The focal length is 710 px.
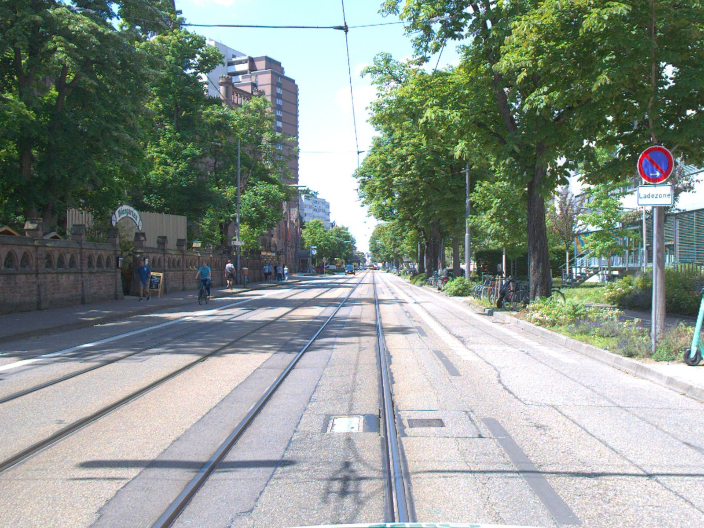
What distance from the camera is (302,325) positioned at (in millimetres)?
18975

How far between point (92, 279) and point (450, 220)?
21.5 meters

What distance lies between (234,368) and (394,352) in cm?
333

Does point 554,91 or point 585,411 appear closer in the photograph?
point 585,411

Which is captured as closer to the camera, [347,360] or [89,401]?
[89,401]

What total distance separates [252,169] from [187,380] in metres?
56.1

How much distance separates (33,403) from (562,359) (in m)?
8.28

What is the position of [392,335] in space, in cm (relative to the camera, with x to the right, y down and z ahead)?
(92, 156, 1617)

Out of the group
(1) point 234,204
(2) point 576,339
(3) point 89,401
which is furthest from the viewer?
(1) point 234,204

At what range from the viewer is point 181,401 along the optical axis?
325 inches

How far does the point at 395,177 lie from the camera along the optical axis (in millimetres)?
42194

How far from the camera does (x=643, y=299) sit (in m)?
23.4

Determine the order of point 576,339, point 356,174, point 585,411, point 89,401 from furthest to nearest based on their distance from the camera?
point 356,174
point 576,339
point 89,401
point 585,411

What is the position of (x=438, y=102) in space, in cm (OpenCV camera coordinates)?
(268, -477, 2192)

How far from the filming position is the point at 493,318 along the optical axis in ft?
74.4

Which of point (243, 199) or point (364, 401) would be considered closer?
point (364, 401)

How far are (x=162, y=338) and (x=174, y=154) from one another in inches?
1402

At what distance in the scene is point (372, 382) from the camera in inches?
372

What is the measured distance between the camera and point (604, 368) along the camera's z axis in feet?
38.2

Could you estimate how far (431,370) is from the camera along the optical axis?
10.7m

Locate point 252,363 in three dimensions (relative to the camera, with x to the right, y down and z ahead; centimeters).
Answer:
(-160, 153, 1158)

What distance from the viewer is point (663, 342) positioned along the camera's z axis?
11679 mm

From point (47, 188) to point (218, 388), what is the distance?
23.7 m
